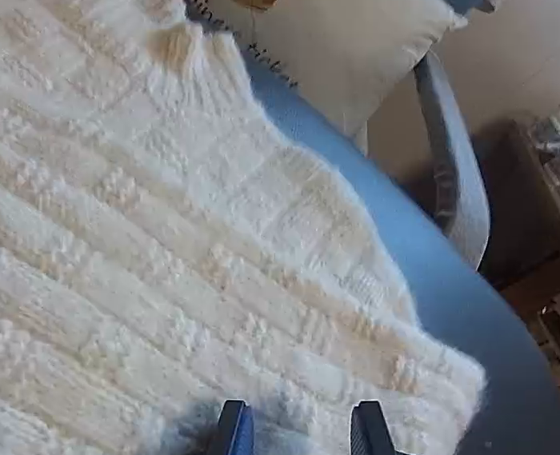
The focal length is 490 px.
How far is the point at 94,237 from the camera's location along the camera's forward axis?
118mm

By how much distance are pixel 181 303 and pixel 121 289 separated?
18 mm

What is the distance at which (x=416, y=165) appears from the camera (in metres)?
1.241

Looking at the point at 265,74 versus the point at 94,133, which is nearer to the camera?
the point at 94,133

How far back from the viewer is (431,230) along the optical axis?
327 millimetres

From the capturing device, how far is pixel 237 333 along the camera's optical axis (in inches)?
5.23

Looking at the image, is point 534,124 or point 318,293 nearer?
point 318,293

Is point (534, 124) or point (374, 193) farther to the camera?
point (534, 124)

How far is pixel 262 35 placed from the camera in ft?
2.040

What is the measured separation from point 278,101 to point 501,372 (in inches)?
8.56

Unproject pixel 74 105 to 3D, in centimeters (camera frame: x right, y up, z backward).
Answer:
(-6.4, 3.9, -14.1)

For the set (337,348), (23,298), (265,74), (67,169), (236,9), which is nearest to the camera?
(23,298)

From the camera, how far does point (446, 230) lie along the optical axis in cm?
45.9

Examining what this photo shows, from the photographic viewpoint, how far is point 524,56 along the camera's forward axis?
39.11 inches

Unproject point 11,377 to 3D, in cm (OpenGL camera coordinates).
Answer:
(-5.3, -2.8, -8.4)

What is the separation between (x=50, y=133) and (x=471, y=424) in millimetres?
226

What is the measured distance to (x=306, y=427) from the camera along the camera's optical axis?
129 millimetres

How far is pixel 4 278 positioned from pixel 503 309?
1.172 feet

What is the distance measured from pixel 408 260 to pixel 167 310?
0.588ft

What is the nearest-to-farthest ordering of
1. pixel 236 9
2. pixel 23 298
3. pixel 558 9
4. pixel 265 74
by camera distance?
1. pixel 23 298
2. pixel 265 74
3. pixel 236 9
4. pixel 558 9

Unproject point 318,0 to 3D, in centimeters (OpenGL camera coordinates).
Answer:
(4.8, 30.2, -60.4)

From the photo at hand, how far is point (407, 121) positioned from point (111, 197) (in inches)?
44.71

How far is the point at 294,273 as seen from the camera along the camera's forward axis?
0.163 m
